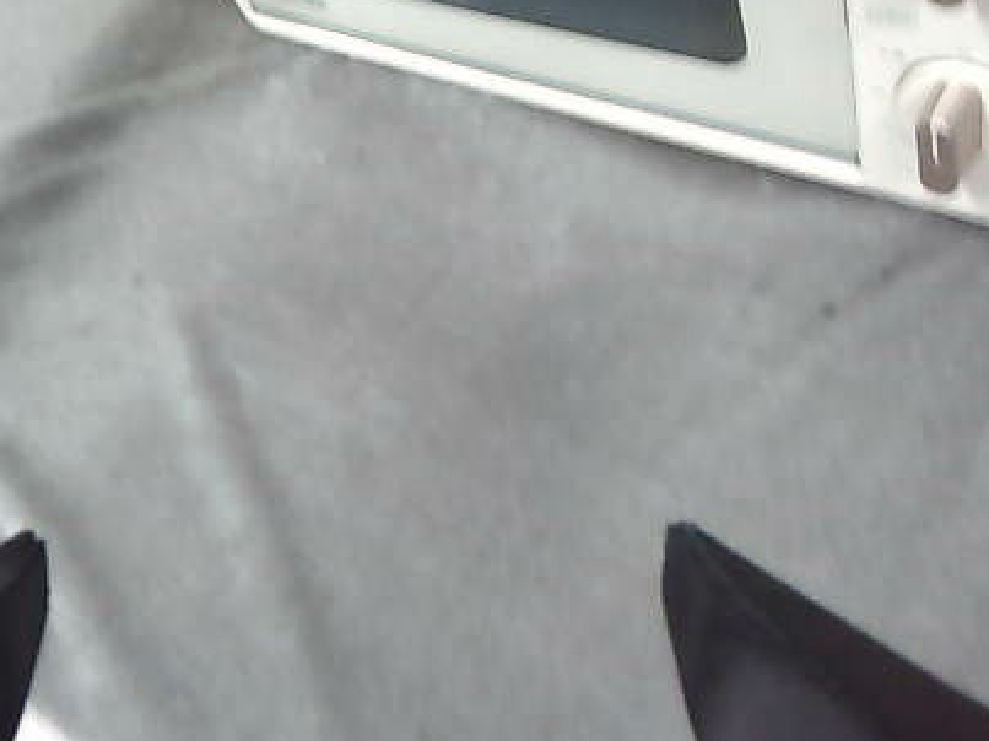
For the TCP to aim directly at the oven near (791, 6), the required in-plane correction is 0.126 metres to the right and 0.035 metres up.
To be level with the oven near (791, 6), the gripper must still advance 0.224 metres.
